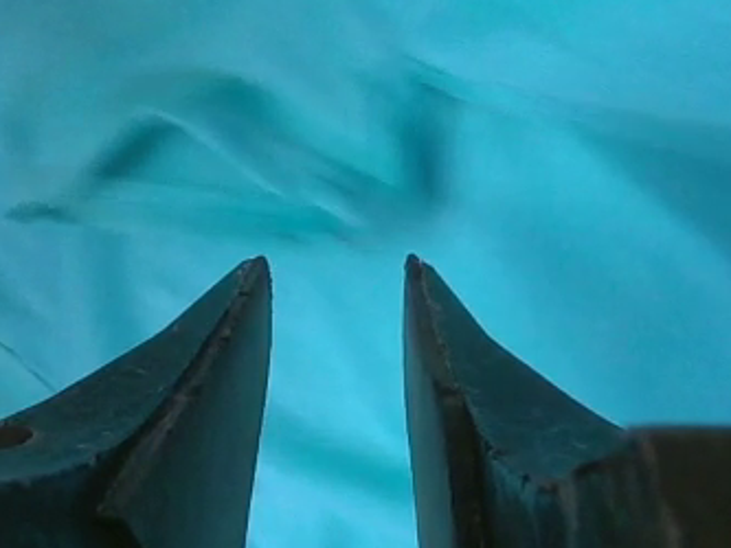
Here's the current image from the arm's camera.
How far is the point at (x=411, y=110) from where the picture was taken? 21.9 centimeters
How far is the point at (x=170, y=20) from where the picture was taken? 24.4 centimeters
How far is the point at (x=279, y=55) from where the picture was taken? 23.1 centimeters
How far is the point at (x=407, y=150) from where the picture was taken? 22.4 centimeters
How far is the point at (x=620, y=185) from where the picture was taken? 20.3 centimeters
How far is the point at (x=549, y=176) from where the picture was taken? 21.0 centimeters
How far does the camera sit from the point at (x=361, y=134)? 22.9 centimeters
Estimate the real-world distance between the point at (x=549, y=176) and the point at (x=407, y=150). 3.8 centimeters
